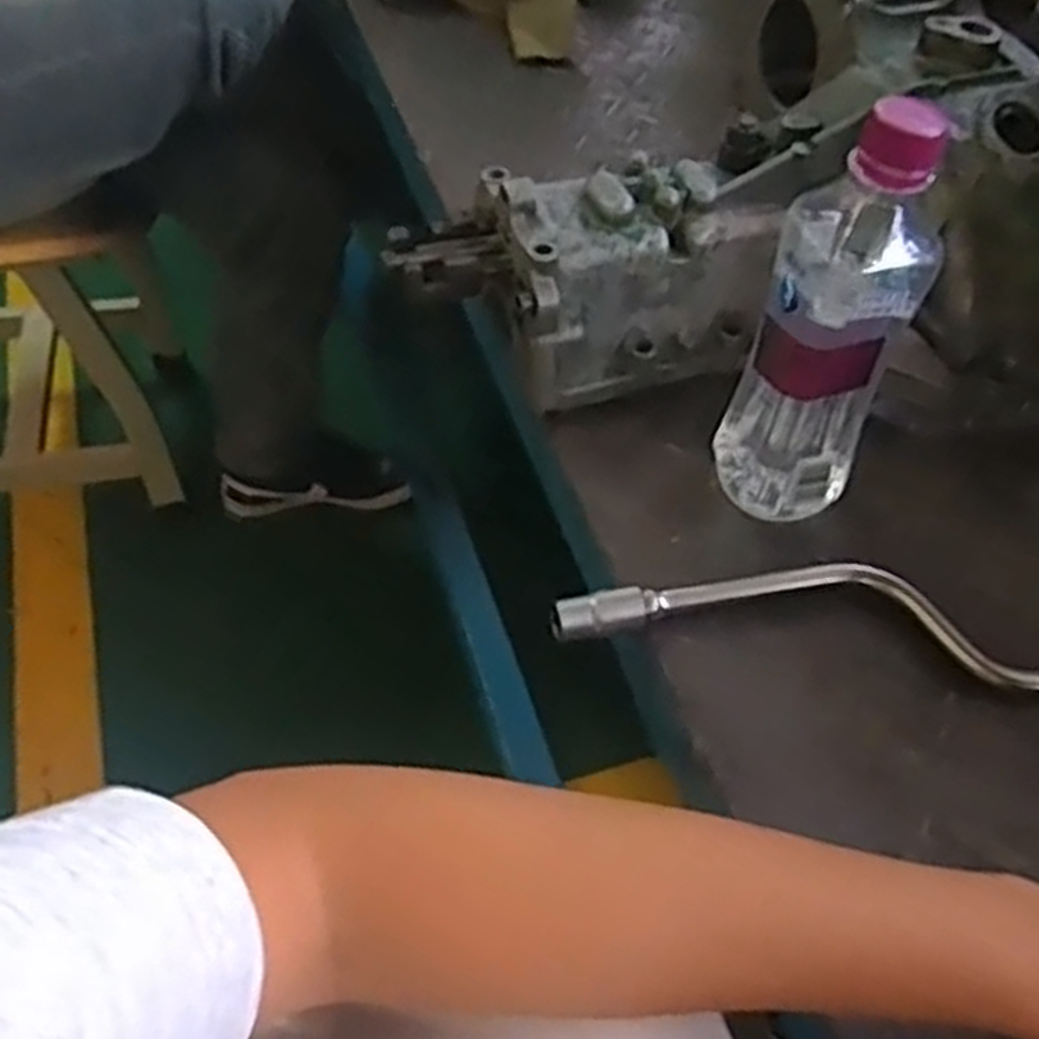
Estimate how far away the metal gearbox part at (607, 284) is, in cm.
57.2
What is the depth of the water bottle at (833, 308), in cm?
48.1
